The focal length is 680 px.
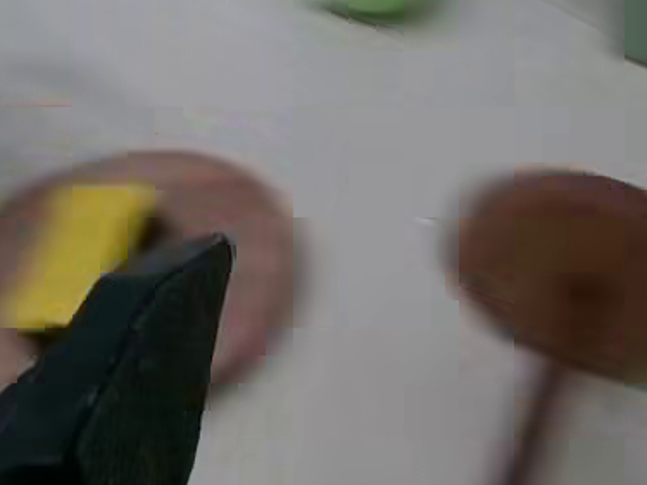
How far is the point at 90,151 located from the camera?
1.180ft

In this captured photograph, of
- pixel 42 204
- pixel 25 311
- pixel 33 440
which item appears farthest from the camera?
pixel 42 204

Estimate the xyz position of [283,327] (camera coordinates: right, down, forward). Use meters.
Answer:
(-0.015, 0.032, 0.270)

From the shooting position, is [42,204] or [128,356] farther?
[42,204]

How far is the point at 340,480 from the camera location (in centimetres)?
22.5

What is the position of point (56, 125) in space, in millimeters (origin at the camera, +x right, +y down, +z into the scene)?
(-144, -64, 380)

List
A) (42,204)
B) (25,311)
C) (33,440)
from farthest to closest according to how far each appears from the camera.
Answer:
(42,204) → (25,311) → (33,440)

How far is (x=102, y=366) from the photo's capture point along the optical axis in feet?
0.225

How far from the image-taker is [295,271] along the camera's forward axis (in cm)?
29.0

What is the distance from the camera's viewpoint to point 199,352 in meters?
0.091

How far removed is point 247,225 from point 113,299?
0.760 feet

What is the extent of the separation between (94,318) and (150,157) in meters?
0.285

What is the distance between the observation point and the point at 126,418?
0.232 feet

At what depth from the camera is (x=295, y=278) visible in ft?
0.940

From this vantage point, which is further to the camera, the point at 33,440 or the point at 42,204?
the point at 42,204

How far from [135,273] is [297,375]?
6.99 inches

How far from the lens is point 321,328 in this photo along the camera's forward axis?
0.269 meters

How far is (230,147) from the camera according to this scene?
14.04 inches

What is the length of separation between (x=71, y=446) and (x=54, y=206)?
0.252m

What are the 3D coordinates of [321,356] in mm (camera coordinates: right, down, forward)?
(0, 42, 260)

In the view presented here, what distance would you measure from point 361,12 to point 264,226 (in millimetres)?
205
